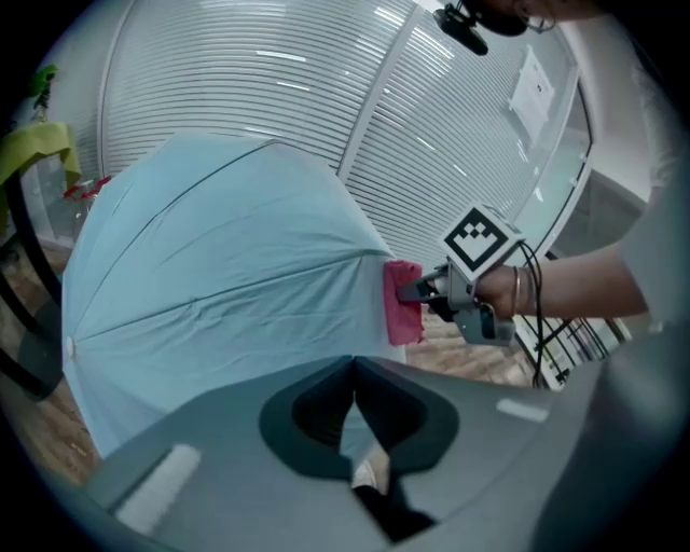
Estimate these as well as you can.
Tell me the distance between point x=265, y=270 and point x=252, y=221. Report lengths in inches.
Answer: 2.4
the depth at point x=386, y=211? Report lengths in inches.
Answer: 26.2
When you look at this photo, can you tell me which of the two, point x=265, y=270 or point x=435, y=239, is positioned farther away from the camera that took it?
Answer: point x=435, y=239
I need to know which of point x=306, y=209 and point x=252, y=221 is farther from the camera.
Answer: point x=306, y=209
How far does point x=435, y=239 sit from point x=334, y=127? Report lengths in inches.
Answer: 27.9
